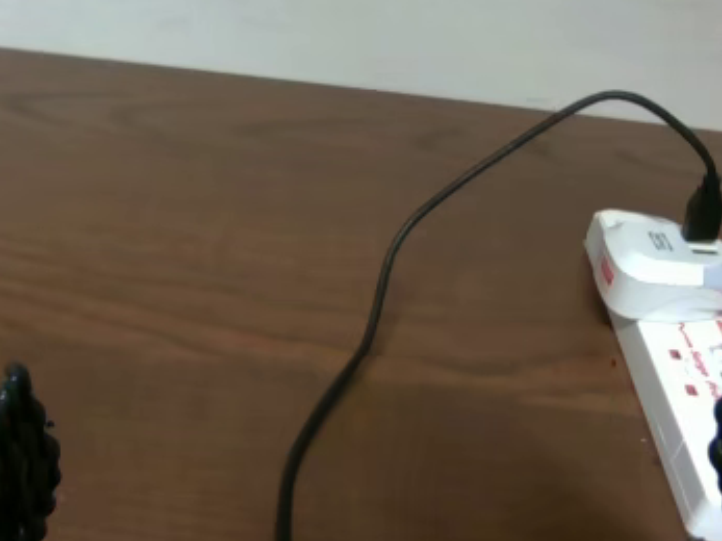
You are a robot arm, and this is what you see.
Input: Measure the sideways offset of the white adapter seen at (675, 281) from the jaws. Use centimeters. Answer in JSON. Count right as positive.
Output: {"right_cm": 14.6}
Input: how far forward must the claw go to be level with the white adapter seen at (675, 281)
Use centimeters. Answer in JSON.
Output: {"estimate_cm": 20.8}
